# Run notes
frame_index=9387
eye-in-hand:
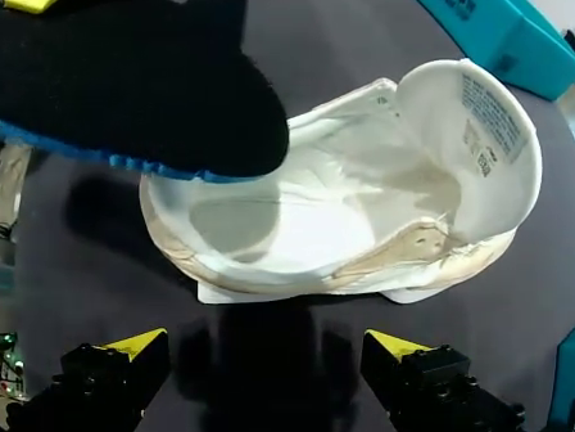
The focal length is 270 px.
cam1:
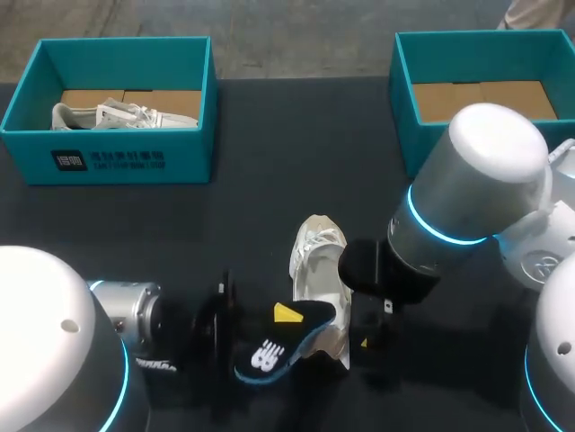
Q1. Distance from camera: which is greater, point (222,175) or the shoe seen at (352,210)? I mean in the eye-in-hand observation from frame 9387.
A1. the shoe seen at (352,210)

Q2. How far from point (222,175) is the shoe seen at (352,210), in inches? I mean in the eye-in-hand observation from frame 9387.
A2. 5.3 inches

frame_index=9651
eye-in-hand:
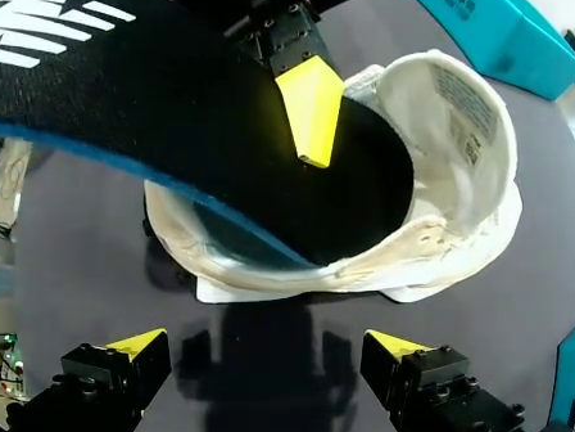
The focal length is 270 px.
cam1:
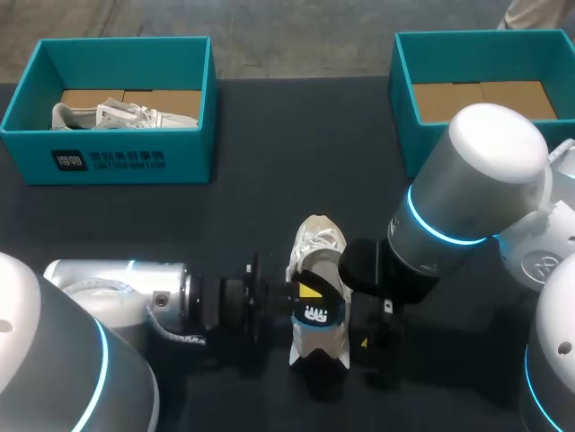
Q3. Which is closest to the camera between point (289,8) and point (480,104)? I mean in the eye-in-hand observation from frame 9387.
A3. point (480,104)

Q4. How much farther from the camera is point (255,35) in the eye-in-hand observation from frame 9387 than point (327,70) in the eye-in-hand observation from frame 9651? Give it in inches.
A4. 7.6 inches

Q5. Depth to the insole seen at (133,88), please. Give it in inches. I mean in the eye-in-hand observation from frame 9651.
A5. 1.8 inches

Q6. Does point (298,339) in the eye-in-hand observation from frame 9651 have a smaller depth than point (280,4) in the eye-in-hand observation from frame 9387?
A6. yes

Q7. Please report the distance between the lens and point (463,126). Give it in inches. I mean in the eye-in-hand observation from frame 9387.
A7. 3.8 inches

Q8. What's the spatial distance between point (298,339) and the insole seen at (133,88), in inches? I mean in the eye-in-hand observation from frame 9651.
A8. 7.3 inches

